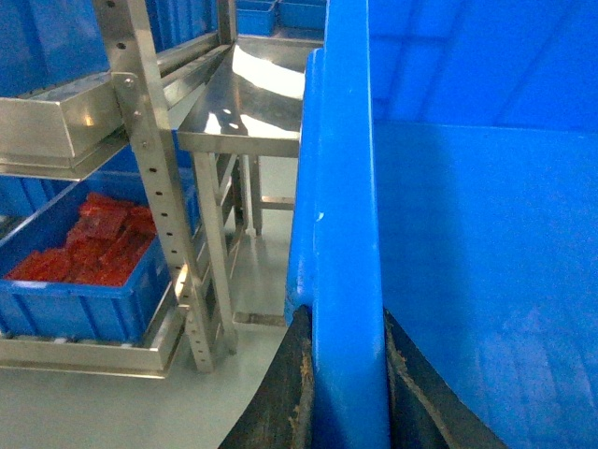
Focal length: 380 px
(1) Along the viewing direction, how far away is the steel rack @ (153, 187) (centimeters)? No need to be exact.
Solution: about 69 centimeters
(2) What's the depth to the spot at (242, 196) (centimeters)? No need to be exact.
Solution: about 141 centimeters
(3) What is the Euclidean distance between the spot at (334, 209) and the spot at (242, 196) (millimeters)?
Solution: about 1345 millimeters
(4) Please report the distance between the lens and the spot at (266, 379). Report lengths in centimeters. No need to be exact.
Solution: about 7 centimeters
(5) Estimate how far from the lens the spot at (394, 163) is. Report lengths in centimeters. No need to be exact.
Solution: about 30 centimeters
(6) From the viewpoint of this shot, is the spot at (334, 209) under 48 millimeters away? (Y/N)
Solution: N
